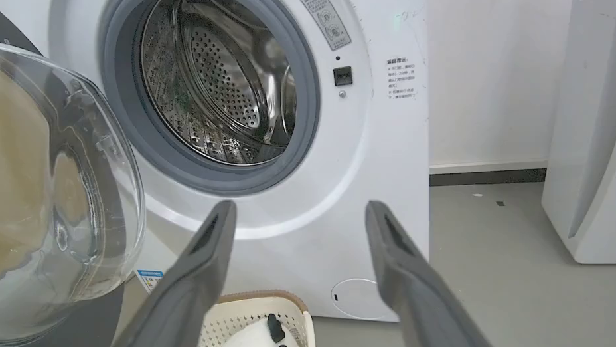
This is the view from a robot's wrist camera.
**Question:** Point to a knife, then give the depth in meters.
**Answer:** No knife in view, so I can't say.

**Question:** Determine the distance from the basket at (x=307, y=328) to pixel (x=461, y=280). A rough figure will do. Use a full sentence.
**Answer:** From the basket at (x=307, y=328) to pixel (x=461, y=280) it is 0.40 metres.

